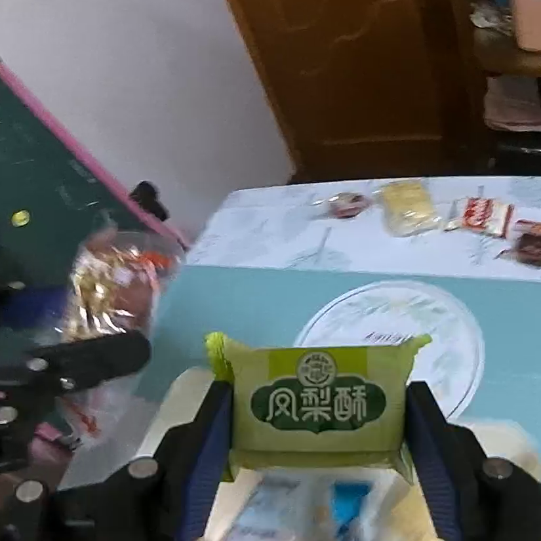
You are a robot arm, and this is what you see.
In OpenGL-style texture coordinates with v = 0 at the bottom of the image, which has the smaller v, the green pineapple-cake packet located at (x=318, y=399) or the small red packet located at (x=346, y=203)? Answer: the green pineapple-cake packet
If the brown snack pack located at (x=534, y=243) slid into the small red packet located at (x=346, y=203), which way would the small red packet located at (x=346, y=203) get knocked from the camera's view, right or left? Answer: left
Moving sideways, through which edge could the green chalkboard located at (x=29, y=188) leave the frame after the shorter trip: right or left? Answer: left
